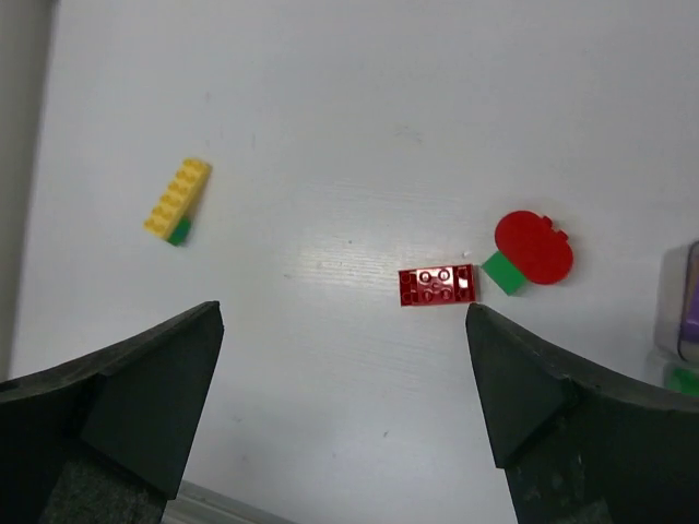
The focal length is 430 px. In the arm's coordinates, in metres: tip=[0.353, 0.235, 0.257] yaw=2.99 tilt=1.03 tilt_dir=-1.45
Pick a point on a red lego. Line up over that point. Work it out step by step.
Red lego: pixel (445, 284)
Where the gripper would land: (469, 306)
Offset right in the picture ≈ -0.016 m
Offset up in the picture ≈ 0.019 m
Picture right, in the arm's axes = (cos(yaw), sin(yaw)) = (cos(2.99), sin(2.99)) = (-0.989, 0.151)
Picture up, in the arm's axes = (-sin(yaw), cos(yaw)) = (-0.151, -0.989)
Move = offset right × picture right + offset up × picture up = -0.016 × (-0.989, 0.151) + 0.019 × (-0.151, -0.989) = (0.013, -0.021) m
Goal = tip + move = (0.353, 0.235) + (0.013, -0.021) = (0.366, 0.214) m
Distance to move = √(0.013² + (-0.021)²) = 0.025 m
Lined up before moving (within 0.02 m)? 0.025 ≥ 0.02, so no
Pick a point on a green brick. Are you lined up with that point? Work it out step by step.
Green brick: pixel (498, 268)
Where the gripper would land: (469, 306)
Offset right in the picture ≈ 0.028 m
Offset up in the picture ≈ 0.030 m
Picture right, in the arm's axes = (cos(yaw), sin(yaw)) = (cos(2.99), sin(2.99)) = (-0.989, 0.151)
Picture up, in the arm's axes = (-sin(yaw), cos(yaw)) = (-0.151, -0.989)
Move = offset right × picture right + offset up × picture up = 0.028 × (-0.989, 0.151) + 0.030 × (-0.151, -0.989) = (-0.032, -0.025) m
Goal = tip + move = (0.353, 0.235) + (-0.032, -0.025) = (0.321, 0.210) m
Distance to move = √((-0.032)² + (-0.025)²) = 0.041 m
Lined up (within 0.02 m)? 0.041 ≥ 0.02, so no
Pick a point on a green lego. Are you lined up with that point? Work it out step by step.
Green lego: pixel (176, 239)
Where the gripper would land: (469, 306)
Offset right in the picture ≈ -0.314 m
Offset up in the picture ≈ 0.072 m
Picture right, in the arm's axes = (cos(yaw), sin(yaw)) = (cos(2.99), sin(2.99)) = (-0.989, 0.151)
Picture up, in the arm's axes = (-sin(yaw), cos(yaw)) = (-0.151, -0.989)
Move = offset right × picture right + offset up × picture up = -0.314 × (-0.989, 0.151) + 0.072 × (-0.151, -0.989) = (0.300, -0.119) m
Goal = tip + move = (0.353, 0.235) + (0.300, -0.119) = (0.653, 0.116) m
Distance to move = √(0.300² + (-0.119)²) = 0.323 m
Lined up (within 0.02 m)? 0.323 ≥ 0.02, so no
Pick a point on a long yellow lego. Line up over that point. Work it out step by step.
Long yellow lego: pixel (186, 186)
Where the gripper would land: (469, 306)
Offset right in the picture ≈ -0.295 m
Offset up in the picture ≈ 0.130 m
Picture right, in the arm's axes = (cos(yaw), sin(yaw)) = (cos(2.99), sin(2.99)) = (-0.989, 0.151)
Picture up, in the arm's axes = (-sin(yaw), cos(yaw)) = (-0.151, -0.989)
Move = offset right × picture right + offset up × picture up = -0.295 × (-0.989, 0.151) + 0.130 × (-0.151, -0.989) = (0.272, -0.173) m
Goal = tip + move = (0.353, 0.235) + (0.272, -0.173) = (0.625, 0.062) m
Distance to move = √(0.272² + (-0.173)²) = 0.322 m
Lined up before moving (within 0.02 m)? 0.322 ≥ 0.02, so no
